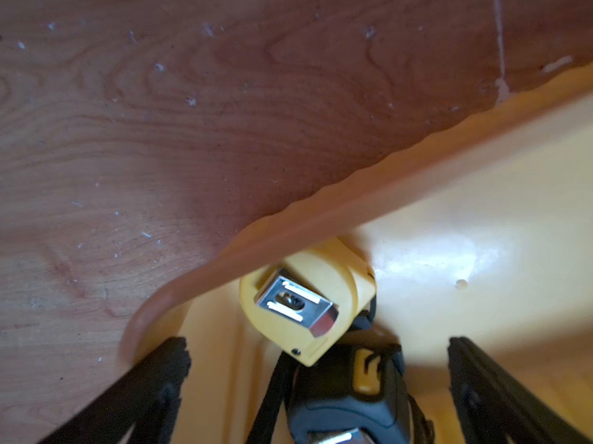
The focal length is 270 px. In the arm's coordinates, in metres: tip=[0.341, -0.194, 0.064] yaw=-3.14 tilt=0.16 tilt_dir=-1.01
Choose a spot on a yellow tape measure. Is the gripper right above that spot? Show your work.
Yellow tape measure: at (308, 302)
Spot straight below the gripper: (315, 308)
Offset right in the picture ≈ -0.003 m
Offset up in the picture ≈ 0.003 m
Picture right, in the arm's axes = (cos(yaw), sin(yaw)) = (cos(-3.14), sin(-3.14)) = (-1.000, -0.002)
Picture up, in the arm's axes = (-sin(yaw), cos(yaw)) = (0.002, -1.000)
Move = offset right × picture right + offset up × picture up = -0.003 × (-1.000, -0.002) + 0.003 × (0.002, -1.000) = (0.003, -0.003) m
Target = tip + move = (0.341, -0.194) + (0.003, -0.003) = (0.344, -0.197) m
Distance to move = √(0.003² + (-0.003)²) = 0.004 m
Lined up (within 0.02 m)? 0.004 < 0.02, so yes
